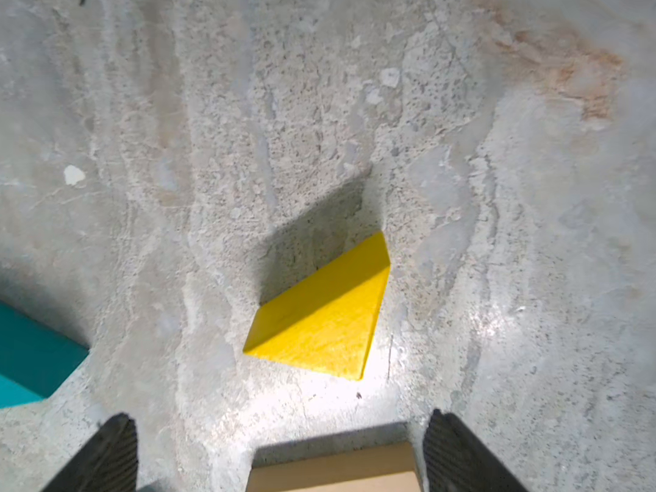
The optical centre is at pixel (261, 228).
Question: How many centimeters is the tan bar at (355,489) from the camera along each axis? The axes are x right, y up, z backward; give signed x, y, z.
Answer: (3.3, -10.5, -17.5)

